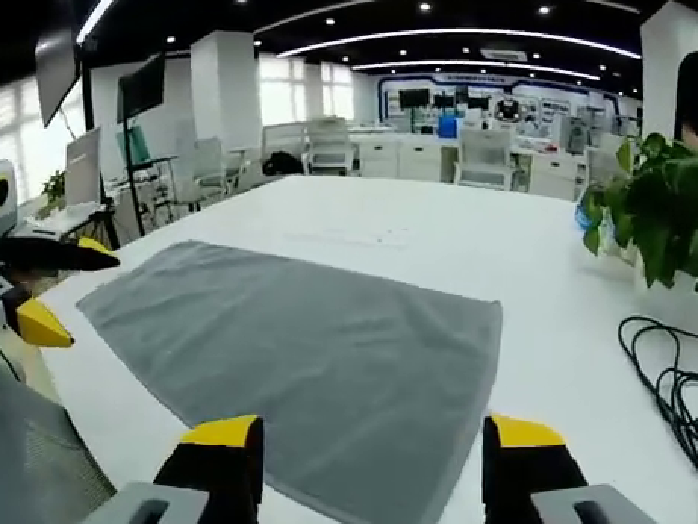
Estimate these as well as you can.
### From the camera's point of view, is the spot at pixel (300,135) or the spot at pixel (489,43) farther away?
I'd go with the spot at pixel (489,43).

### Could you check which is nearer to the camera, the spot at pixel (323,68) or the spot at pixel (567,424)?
The spot at pixel (567,424), by the look of it.

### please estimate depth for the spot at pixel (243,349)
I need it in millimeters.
Around 371 mm.

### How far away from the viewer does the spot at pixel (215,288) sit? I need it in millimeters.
The depth is 510 mm.

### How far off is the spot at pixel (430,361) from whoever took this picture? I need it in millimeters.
Maybe 334 mm.

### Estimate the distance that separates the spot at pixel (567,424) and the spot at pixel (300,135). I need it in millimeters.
Best guess: 3218 mm.

